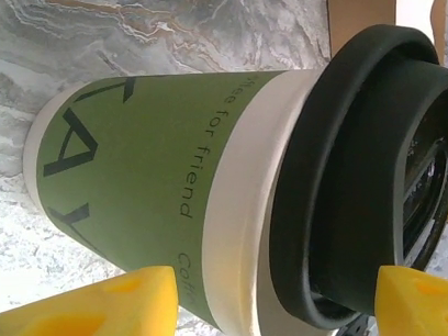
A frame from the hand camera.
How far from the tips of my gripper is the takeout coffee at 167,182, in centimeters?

3.6 centimeters

